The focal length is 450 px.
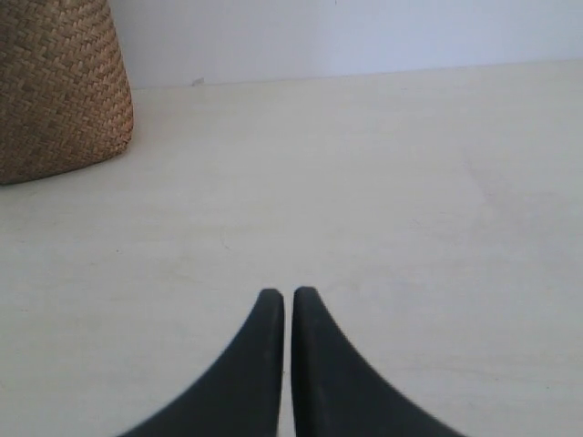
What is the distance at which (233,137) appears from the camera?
0.528 m

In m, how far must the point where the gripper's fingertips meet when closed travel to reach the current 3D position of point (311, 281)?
0.217

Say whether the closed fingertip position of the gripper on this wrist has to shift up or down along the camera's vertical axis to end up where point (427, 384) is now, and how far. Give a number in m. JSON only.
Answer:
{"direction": "down", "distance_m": 0.076}

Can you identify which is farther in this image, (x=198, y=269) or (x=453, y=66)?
(x=453, y=66)

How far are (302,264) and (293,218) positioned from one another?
0.058 m

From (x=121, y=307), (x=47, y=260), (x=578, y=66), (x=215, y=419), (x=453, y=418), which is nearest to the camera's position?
(x=215, y=419)

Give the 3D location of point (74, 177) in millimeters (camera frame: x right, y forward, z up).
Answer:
(-235, 494, 22)

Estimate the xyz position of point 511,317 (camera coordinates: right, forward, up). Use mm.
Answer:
(142, 291, -77)

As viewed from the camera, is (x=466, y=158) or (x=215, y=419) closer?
(x=215, y=419)

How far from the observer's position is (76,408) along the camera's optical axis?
0.275 metres

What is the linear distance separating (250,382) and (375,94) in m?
0.545

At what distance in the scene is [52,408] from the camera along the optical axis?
277 millimetres

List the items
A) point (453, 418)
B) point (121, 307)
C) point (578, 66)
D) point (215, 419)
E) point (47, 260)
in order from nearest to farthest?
point (215, 419) → point (453, 418) → point (121, 307) → point (47, 260) → point (578, 66)

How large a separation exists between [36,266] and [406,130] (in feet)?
1.264

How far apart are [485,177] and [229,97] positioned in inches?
14.10

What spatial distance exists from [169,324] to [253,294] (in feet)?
0.203

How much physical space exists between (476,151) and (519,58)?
240mm

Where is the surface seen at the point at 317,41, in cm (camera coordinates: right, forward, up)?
(3.7, 61.1, 21.3)

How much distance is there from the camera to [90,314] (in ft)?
1.097

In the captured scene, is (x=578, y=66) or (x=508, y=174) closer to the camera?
(x=508, y=174)

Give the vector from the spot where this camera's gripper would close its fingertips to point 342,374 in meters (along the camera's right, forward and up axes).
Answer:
(0.009, -0.044, 0.002)

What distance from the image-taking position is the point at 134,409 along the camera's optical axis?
0.270 metres

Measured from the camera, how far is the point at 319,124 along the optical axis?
0.531 metres

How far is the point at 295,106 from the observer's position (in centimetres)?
57.6

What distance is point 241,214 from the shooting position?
41.0cm

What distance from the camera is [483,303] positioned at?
0.991 ft

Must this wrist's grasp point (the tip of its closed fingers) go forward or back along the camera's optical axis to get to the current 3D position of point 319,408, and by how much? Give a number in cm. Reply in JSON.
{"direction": "back", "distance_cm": 5.4}
